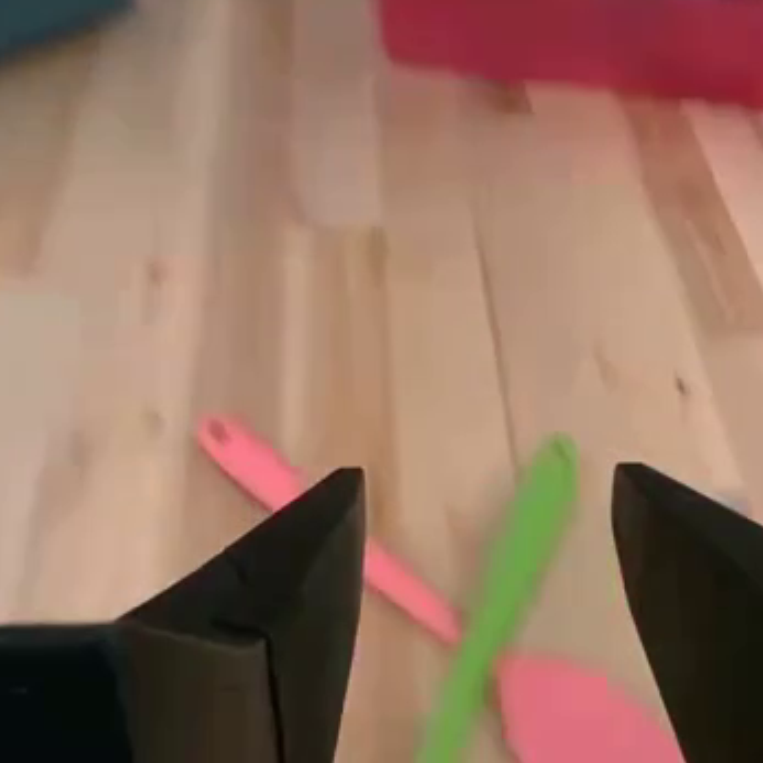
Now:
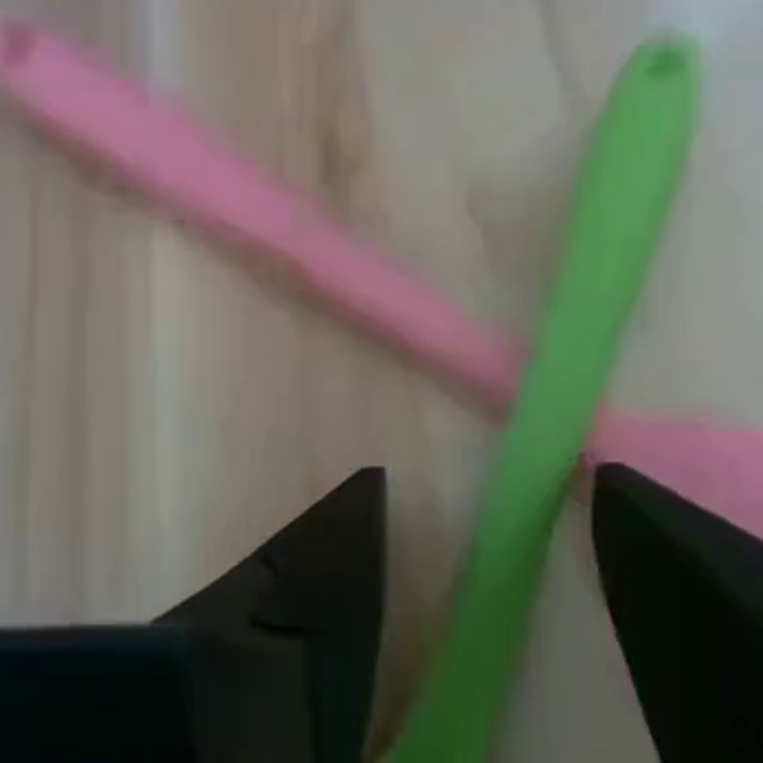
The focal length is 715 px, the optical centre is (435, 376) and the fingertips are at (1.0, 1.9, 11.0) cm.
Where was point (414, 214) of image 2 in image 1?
[415, 524]
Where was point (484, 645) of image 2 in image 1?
out of view
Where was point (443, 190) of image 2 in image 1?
[431, 506]
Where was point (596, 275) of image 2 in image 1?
[507, 579]
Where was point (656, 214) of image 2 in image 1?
[546, 543]
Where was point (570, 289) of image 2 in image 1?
[492, 584]
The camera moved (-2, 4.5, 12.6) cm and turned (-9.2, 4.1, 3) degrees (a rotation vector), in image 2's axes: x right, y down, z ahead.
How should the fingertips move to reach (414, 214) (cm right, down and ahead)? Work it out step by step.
Same point in image 1: (415, 524)
Lens distortion: small
Corrected for the turn = (415, 524) rotated by (9.2, -4.1, -3) degrees = (369, 410)
Shift in y = 410 - 214 = 196 px
Pixels from centre = 410 - 376 = 34 px
Depth = (focal length * move down - pixels from centre * move ahead) / shift = (715 * 4.5 - 34 * 12.6) / 196 = (3217.5 - 428.4) / 196 = 2789.1 / 196 = 14.2 cm
Right of the camera = (x - centre x) * depth / focal length = (414 - 435) * 14.2 / 715 = -0.4 cm
Down from the camera = (y - centre y) * depth / focal length = (214 - 376) * 14.2 / 715 = -3.2 cm
Offset = (right, down, depth) - fingertips = (-0.4, -3.2, 14.2) - (1.0, 1.9, 11.0) = (-1.4, -5.1, 3.2) cm
Between the fingers? no
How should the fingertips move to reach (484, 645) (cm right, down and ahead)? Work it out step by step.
Same point in image 1: out of view, so can't triangulate
Depth by eye ~ 10.1 cm
Right of the camera = (x - centre x) * depth / focal length = (484 - 435) * 10.1 / 715 = 0.7 cm
Down from the camera = (y - centre y) * depth / focal length = (645 - 376) * 10.1 / 715 = 3.8 cm
Offset = (right, down, depth) - fingertips = (0.7, 3.8, 10.1) - (1.0, 1.9, 11.0) = (-0.3, 1.9, -0.9) cm
Between the fingers? maybe
